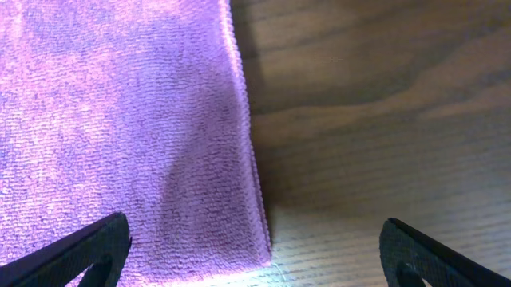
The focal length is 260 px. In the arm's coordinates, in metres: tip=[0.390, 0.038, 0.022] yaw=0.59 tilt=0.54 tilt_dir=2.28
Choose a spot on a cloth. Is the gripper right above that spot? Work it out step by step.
Cloth: at (124, 119)
Spot straight below the gripper: (256, 223)
Error right in the image ≈ -0.067 m
Error up in the image ≈ 0.050 m
Image right, in the arm's axes = (cos(yaw), sin(yaw)) = (cos(0.59), sin(0.59)) = (0.831, 0.556)
Image up, in the arm's axes = (-sin(yaw), cos(yaw)) = (-0.556, 0.831)
Move = error right × image right + error up × image up = -0.067 × (0.831, 0.556) + 0.050 × (-0.556, 0.831) = (-0.083, 0.004) m
Target = tip + move = (0.390, 0.038) + (-0.083, 0.004) = (0.307, 0.042) m
Distance to move = √((-0.083)² + 0.004²) = 0.083 m
Lined up (within 0.02 m)? 0.083 ≥ 0.02, so no
